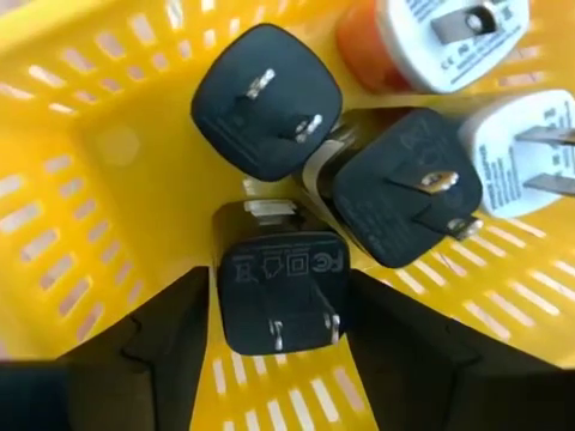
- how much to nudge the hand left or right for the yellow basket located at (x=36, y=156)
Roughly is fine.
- Probably 0.06 m left.
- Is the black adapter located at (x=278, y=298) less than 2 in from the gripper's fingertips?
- Yes.
